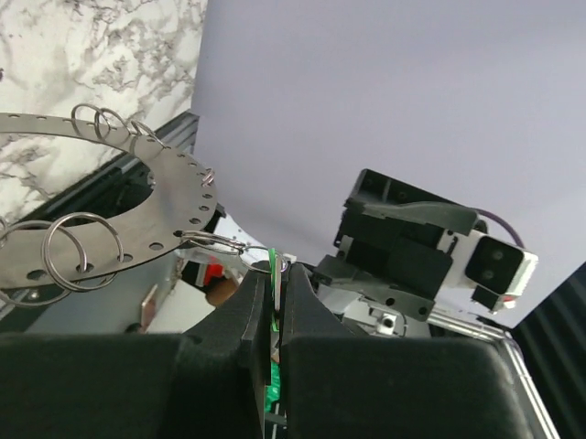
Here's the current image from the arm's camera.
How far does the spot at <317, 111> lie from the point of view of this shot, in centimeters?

74

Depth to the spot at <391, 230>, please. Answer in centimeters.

31

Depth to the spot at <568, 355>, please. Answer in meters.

2.17

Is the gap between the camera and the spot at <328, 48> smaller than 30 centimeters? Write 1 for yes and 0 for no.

0

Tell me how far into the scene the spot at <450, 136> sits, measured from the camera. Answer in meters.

0.72

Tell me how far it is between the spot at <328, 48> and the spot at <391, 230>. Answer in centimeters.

50

